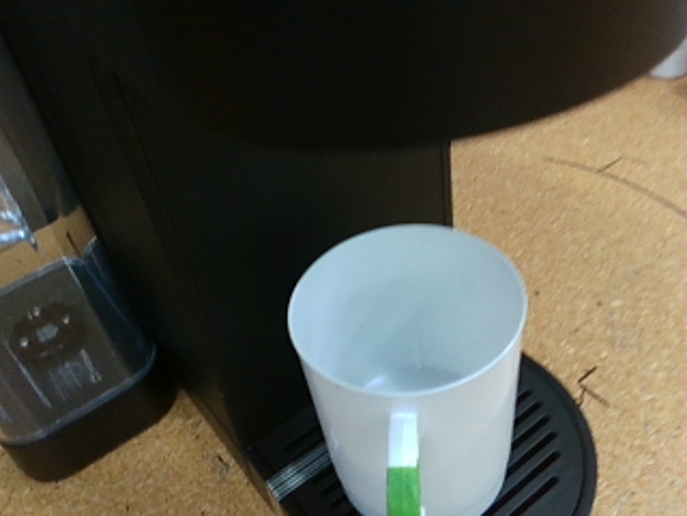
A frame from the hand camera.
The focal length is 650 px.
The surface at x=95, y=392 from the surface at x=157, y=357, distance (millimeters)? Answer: 30 millimeters.
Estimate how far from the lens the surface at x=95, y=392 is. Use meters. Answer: 0.30 meters.
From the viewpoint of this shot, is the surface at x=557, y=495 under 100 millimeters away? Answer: No.
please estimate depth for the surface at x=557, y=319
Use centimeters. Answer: 34 centimeters.
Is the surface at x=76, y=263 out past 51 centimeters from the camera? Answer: No.
